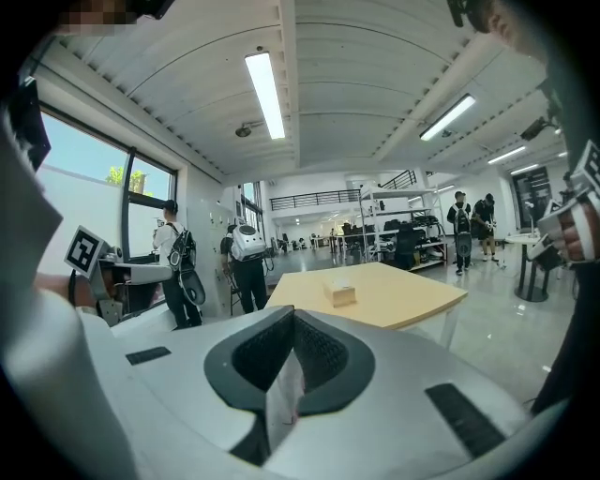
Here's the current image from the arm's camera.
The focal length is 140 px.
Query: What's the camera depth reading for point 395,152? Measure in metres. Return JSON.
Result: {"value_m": 2.65}
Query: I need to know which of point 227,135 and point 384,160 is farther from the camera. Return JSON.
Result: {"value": "point 384,160"}
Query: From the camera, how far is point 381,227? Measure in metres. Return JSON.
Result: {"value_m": 5.83}
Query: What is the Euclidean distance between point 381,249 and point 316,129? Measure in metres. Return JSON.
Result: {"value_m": 2.47}
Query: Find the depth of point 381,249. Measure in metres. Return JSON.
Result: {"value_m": 2.53}
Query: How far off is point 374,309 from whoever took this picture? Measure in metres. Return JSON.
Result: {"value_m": 0.55}
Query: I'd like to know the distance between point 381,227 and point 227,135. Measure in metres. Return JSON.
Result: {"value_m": 6.37}
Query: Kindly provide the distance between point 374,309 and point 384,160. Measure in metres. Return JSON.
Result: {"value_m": 3.79}
